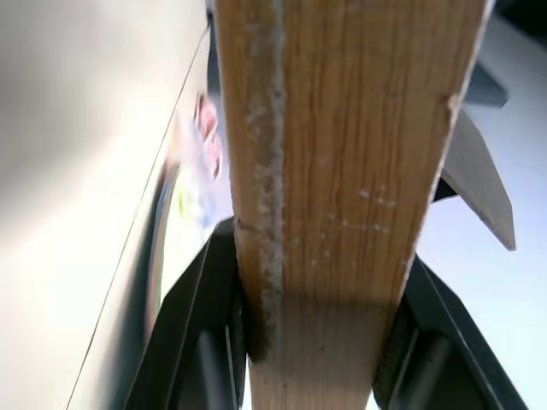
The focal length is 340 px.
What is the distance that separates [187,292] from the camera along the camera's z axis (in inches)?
2.43

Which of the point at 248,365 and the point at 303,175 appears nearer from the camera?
the point at 303,175

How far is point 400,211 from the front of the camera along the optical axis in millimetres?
54

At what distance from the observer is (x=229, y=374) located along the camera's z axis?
0.062 meters

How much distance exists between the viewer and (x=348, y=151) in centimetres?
5.1

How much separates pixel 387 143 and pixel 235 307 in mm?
38

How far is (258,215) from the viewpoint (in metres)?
0.055

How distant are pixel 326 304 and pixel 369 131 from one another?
0.102 ft

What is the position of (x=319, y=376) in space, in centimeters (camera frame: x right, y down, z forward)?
(1.1, 3.7, 7.2)

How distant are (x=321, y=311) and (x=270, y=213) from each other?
2.2cm

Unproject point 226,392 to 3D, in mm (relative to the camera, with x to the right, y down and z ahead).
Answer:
(-8, 35, 63)

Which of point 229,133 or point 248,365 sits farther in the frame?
point 248,365

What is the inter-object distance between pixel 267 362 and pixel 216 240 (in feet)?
0.092

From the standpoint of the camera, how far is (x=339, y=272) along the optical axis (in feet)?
0.189

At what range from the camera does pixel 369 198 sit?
2.09 inches

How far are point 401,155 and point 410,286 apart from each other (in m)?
0.027

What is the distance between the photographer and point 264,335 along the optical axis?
2.58 inches

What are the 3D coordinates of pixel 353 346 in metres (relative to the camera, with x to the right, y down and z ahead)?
(0.017, 0.028, 0.066)

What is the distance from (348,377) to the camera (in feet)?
0.234
